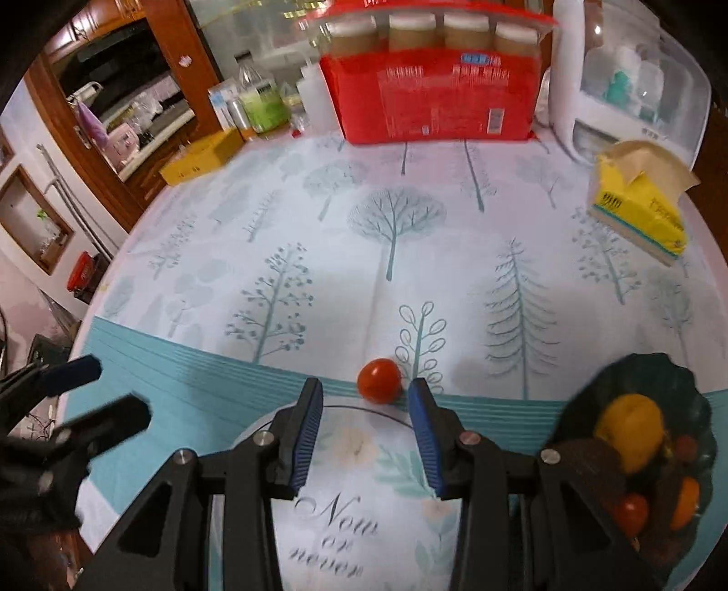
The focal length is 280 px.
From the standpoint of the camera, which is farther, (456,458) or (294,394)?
(294,394)

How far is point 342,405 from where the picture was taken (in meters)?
0.185

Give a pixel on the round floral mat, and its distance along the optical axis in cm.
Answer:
[359,499], 15.1 cm

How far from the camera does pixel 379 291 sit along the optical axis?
0.736ft

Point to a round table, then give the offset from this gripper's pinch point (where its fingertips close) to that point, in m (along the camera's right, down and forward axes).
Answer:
(456,254), offset (0.077, -0.087, 0.099)

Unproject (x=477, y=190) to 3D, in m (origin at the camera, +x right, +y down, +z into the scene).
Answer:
(0.122, -0.133, 0.265)

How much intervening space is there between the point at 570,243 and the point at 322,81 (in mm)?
413

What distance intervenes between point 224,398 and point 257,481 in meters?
0.169

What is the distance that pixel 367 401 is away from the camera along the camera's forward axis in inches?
7.22

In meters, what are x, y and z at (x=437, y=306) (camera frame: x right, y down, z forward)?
(0.056, -0.005, 0.208)

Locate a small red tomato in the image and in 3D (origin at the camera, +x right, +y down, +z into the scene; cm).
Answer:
(379, 380), at (0.9, 4.2, 16.7)

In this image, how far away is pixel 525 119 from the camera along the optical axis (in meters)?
0.270

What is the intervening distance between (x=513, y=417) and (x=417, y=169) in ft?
0.925

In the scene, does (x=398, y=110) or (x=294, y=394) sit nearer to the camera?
(x=294, y=394)

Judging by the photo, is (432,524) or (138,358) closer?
(432,524)

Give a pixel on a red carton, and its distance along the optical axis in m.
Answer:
(432, 91), 0.251 m

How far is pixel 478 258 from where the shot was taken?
0.222 meters

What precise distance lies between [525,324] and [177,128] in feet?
5.609

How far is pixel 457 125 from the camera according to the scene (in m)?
0.296

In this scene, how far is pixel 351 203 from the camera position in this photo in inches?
11.24

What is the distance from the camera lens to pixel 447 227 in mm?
245

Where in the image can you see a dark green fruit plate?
[636,377]
